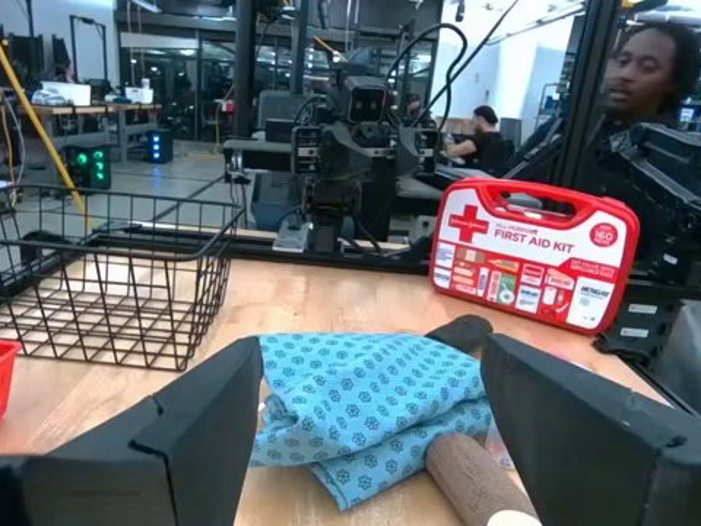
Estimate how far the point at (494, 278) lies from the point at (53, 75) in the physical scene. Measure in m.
About 5.470 metres, straight-line.
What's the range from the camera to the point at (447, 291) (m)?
I'd say 0.695 metres.
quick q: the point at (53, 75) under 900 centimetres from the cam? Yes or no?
yes
